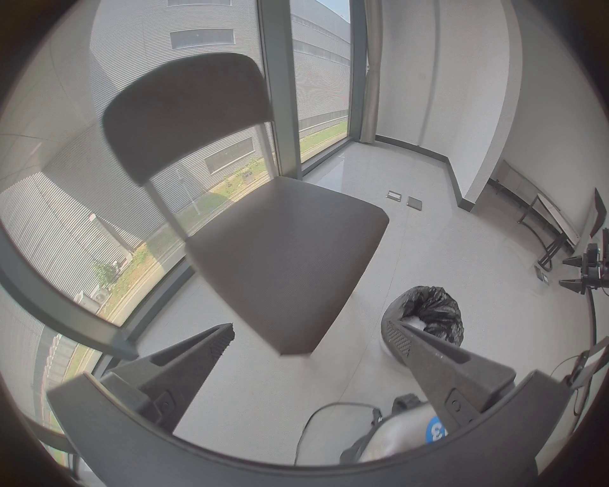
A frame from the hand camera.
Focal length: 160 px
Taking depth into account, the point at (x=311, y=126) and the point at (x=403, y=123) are 59.5 in apart.
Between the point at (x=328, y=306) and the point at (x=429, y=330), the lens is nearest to the point at (x=328, y=306).
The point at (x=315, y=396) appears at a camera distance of 17.7 in.
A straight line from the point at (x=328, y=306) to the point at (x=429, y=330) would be 15.7 in long.
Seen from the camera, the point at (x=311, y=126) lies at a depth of 49.9 in.
